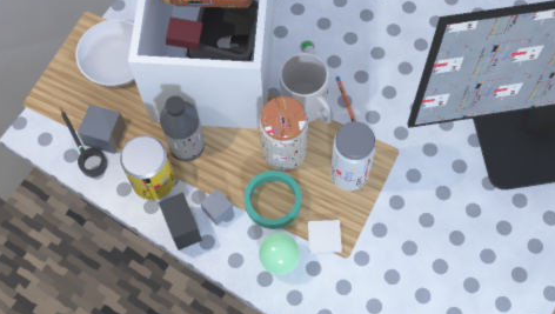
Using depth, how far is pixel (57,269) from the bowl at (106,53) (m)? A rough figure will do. 0.8m
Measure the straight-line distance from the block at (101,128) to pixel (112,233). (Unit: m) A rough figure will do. 0.8m
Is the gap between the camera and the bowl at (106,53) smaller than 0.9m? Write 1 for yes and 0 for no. 0
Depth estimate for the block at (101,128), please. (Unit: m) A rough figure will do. 1.4m
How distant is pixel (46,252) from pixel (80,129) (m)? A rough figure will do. 0.8m
